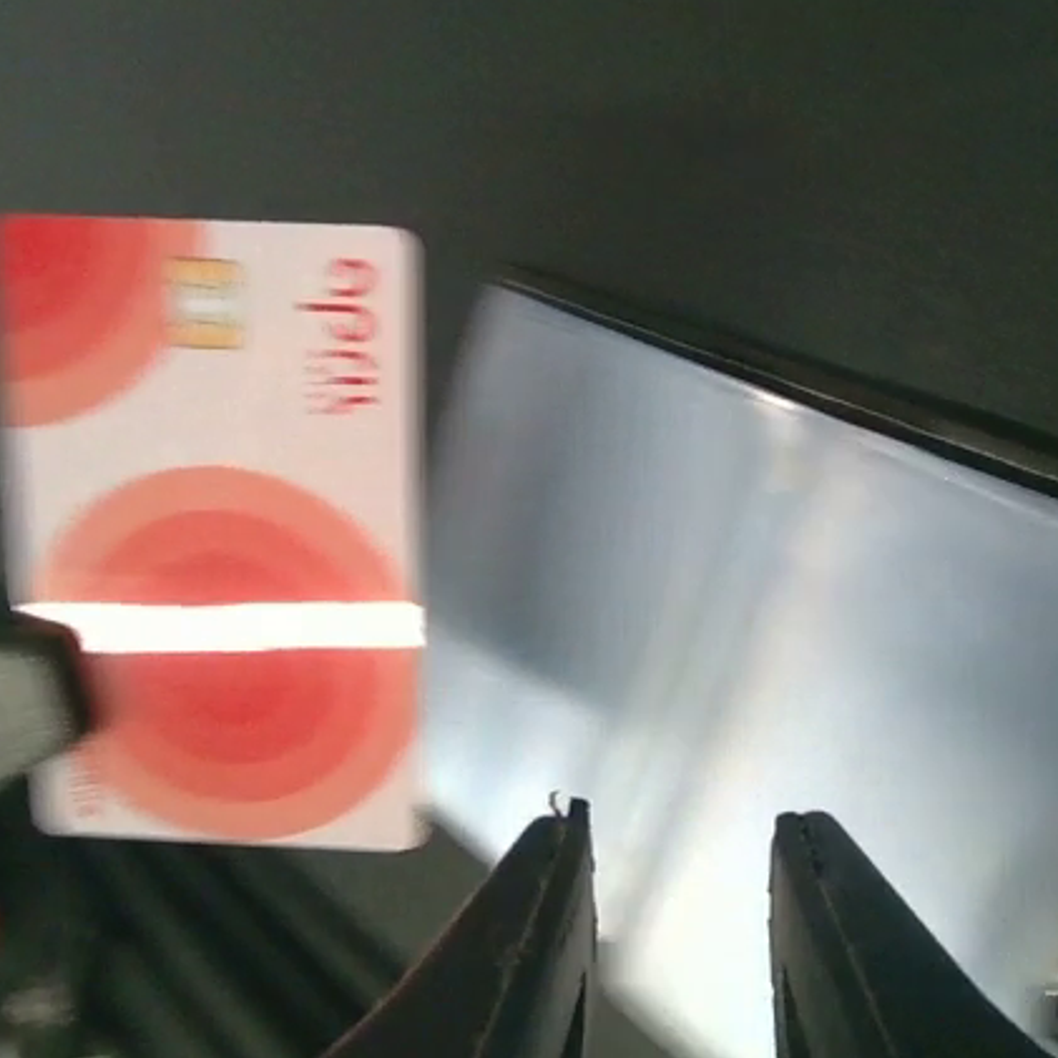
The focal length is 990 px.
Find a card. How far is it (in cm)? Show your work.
Pixel: (207, 383)
Edges: (202, 222), (209, 840)
Size in the image = sqrt((209 - 202)^2 + (840 - 222)^2) = 618 px
Actual size: about 8.3 cm
Depth = focal length * actual size / size in the image = 990 * 8.3 / 618 = 13.3 cm
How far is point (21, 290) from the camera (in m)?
0.12
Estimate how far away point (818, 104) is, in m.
0.15
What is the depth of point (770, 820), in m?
0.15
